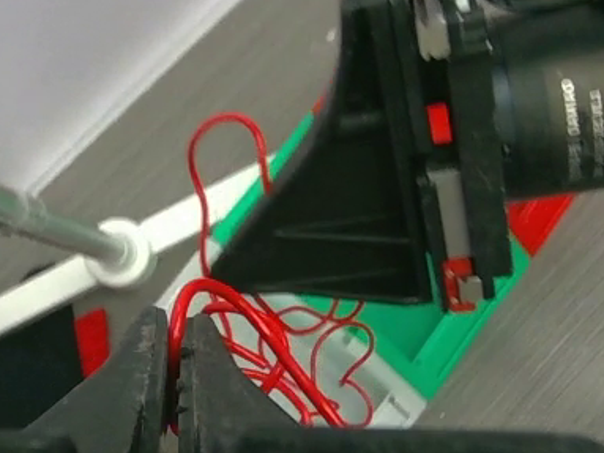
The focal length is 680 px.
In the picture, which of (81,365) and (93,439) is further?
(81,365)

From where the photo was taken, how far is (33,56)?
56.5cm

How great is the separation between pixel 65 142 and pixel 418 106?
20.58 inches

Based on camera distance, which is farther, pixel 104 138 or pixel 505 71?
pixel 104 138

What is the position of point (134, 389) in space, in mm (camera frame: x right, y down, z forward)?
(-24, 23, 93)

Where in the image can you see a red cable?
[276,333]

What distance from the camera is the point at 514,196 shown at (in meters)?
0.21

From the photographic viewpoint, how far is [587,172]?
20.3 centimetres

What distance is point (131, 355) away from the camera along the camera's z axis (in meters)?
0.11

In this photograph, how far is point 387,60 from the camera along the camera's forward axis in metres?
0.19

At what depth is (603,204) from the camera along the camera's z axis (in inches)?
21.12

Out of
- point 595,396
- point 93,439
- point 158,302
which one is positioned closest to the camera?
point 93,439

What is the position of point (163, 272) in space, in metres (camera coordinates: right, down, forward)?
(-0.120, 0.039, 0.574)

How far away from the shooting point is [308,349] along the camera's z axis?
51.5cm

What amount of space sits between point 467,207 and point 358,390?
0.33 meters

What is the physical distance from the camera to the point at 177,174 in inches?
24.09

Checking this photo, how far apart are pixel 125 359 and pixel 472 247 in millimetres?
127

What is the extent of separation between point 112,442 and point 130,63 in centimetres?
62.7
